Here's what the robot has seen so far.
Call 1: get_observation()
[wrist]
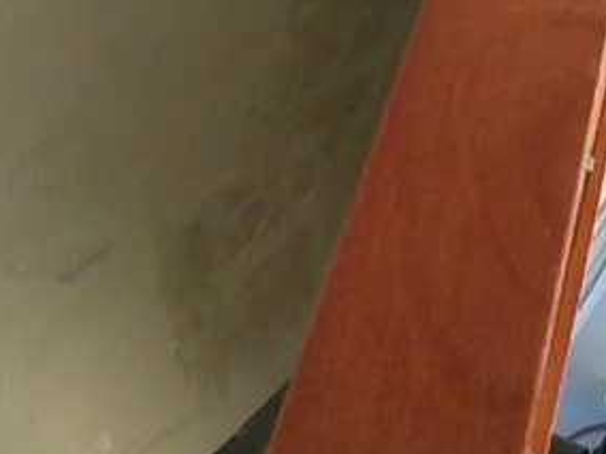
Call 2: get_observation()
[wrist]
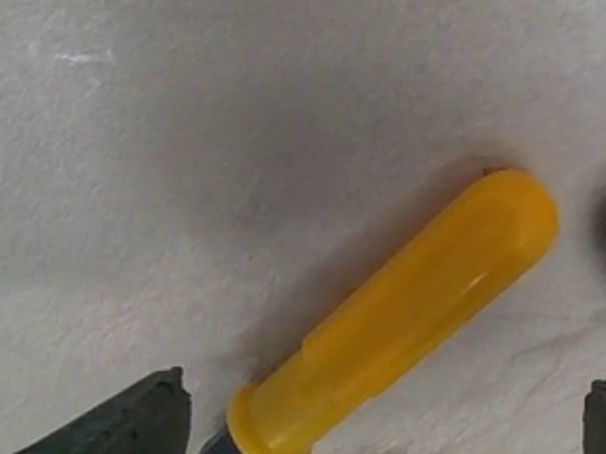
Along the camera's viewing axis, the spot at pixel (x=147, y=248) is 16.4 cm out.
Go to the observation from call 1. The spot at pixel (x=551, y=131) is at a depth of 8.6 cm.
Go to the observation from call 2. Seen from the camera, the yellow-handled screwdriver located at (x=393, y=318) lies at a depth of 15.6 cm.
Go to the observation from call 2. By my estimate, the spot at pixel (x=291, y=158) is 15.3 cm from the camera.
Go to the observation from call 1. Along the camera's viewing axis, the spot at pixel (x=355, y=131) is 33.8 cm out.
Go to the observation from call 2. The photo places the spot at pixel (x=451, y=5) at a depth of 13.5 cm.
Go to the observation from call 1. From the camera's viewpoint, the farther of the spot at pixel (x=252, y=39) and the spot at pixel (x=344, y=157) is the spot at pixel (x=344, y=157).
